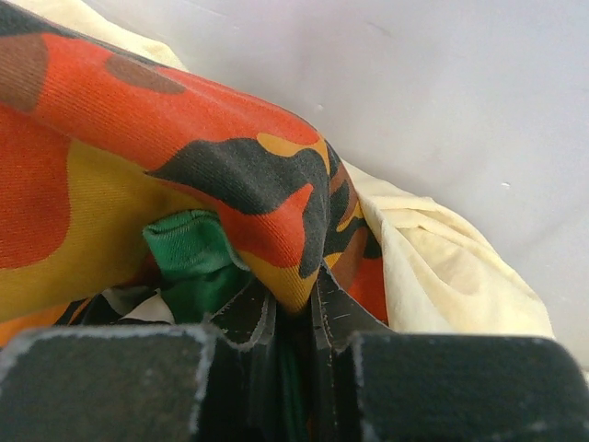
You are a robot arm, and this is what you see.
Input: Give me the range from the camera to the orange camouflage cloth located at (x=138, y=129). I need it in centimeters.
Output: around 8.4 cm
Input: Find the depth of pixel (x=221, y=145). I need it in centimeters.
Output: around 9.5 cm
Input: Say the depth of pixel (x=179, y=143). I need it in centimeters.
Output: around 8.7 cm
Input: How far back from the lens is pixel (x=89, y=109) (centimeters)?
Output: around 8.0 cm
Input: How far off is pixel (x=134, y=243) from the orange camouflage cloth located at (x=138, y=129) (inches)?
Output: around 2.1 in
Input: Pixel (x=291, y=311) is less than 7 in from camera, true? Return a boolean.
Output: true
